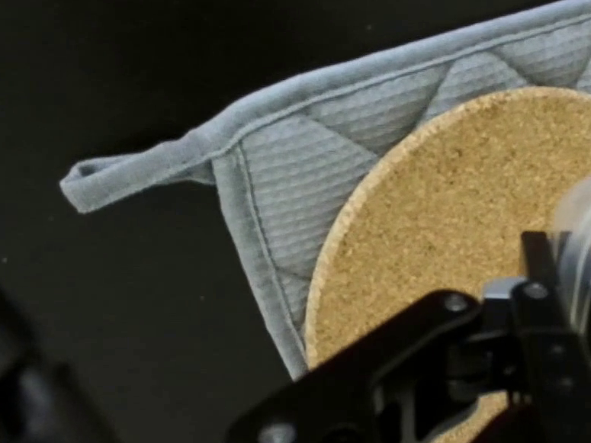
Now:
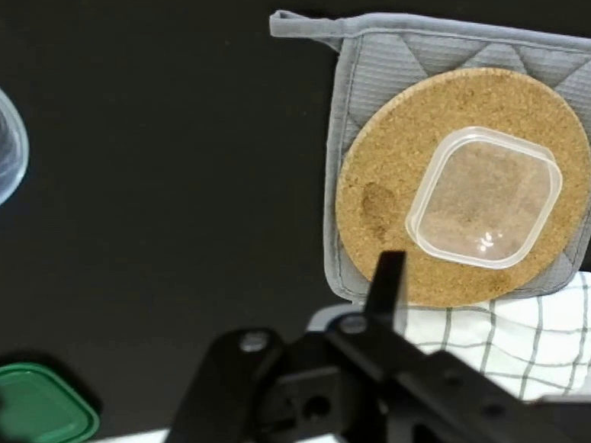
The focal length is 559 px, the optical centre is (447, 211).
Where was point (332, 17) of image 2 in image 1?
[175, 134]
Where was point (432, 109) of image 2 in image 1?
[406, 206]
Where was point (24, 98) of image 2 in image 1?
out of view
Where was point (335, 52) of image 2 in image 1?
[210, 186]
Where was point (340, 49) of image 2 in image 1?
[215, 180]
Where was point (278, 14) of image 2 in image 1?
[77, 171]
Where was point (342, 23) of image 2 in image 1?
[196, 137]
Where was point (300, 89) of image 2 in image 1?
[183, 267]
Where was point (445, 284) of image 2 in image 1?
hidden
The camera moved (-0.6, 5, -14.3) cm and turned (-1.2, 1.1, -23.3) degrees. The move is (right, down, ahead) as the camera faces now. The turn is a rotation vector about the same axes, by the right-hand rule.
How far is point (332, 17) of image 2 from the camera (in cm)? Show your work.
Match in image 1: (175, 134)
Lens distortion: small
Without the rotation = (175, 134) rotated by (1.2, -1.1, 23.3) degrees = (216, 17)
Parallax in x = 216 − 332 = -116 px
Pixels from centre = 216 − 447 = -231 px
Depth = (focal length × move right − pixels from centre × move ahead) ÷ parallax = (559 × (-0.6) − (-231) × (-14.3)) ÷ (-116) = (-335.4 − 3303.3) ÷ (-116) = -3638.7 ÷ (-116) = 31.4 cm
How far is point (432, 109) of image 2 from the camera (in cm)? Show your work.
Match in image 1: (406, 206)
Lens distortion: small
Without the rotation = (406, 206) rotated by (1.2, -1.1, 23.3) degrees = (403, 177)
Parallax in y = 177 − 109 = 68 px
Pixels from centre = 177 − 211 = -34 px
Depth = (focal length × move down − pixels from centre × move ahead) ÷ parallax = (559 × 5 − (-34) × (-14.3)) ÷ 68 = (2795 − 486.2) ÷ 68 = 2308.8 ÷ 68 = 34.0 cm
